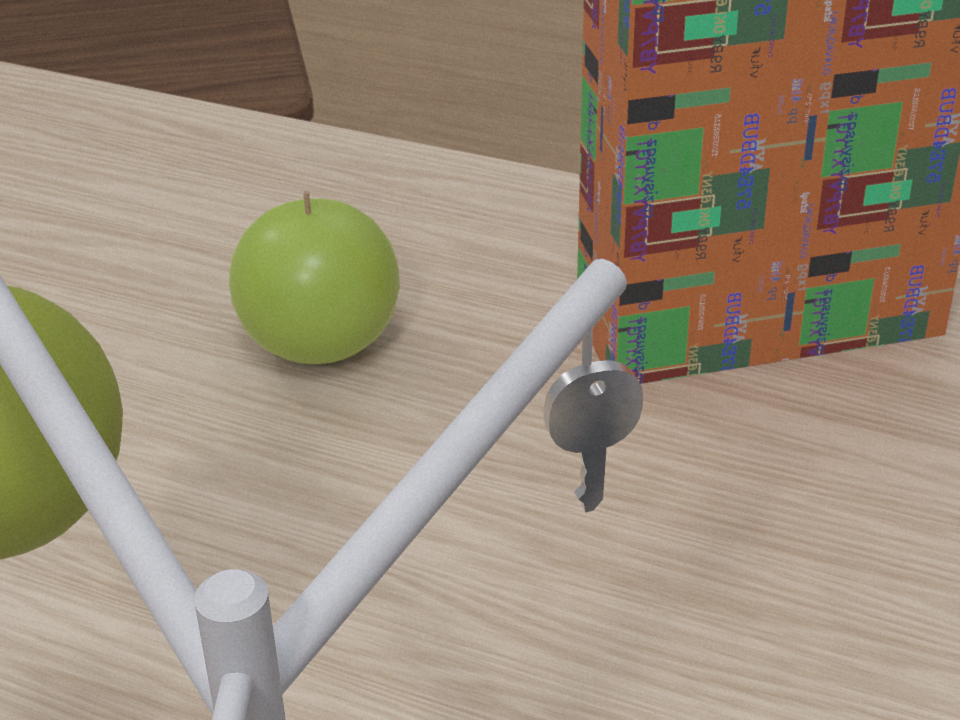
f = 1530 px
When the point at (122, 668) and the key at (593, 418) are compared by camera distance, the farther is the point at (122, 668).
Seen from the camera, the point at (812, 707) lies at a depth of 514mm.
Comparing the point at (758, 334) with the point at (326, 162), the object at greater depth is the point at (326, 162).
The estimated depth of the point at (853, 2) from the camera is 576mm.
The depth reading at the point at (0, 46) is 1506mm.
